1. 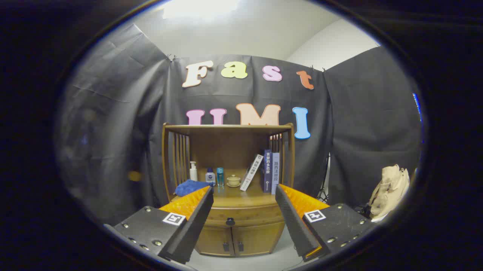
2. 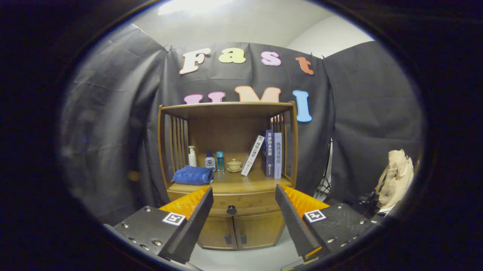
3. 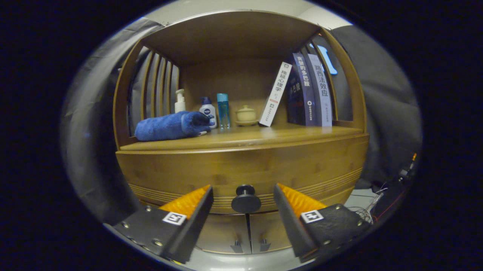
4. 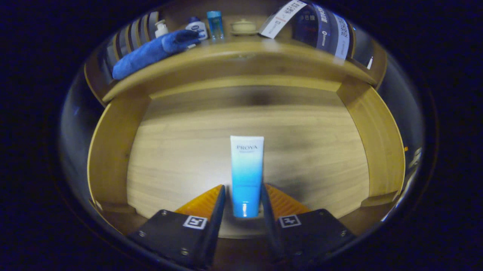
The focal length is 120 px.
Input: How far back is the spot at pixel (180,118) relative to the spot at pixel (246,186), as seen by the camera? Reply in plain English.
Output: My estimate is 0.075 m.
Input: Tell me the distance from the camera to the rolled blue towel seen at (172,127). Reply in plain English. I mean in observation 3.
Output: The depth is 0.216 m.
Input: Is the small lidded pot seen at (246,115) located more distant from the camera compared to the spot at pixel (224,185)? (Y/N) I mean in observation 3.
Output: Y.
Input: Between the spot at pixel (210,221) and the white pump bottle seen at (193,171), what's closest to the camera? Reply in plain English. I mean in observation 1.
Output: the spot at pixel (210,221)
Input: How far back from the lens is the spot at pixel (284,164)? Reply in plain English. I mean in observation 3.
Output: 0.164 m from the camera.
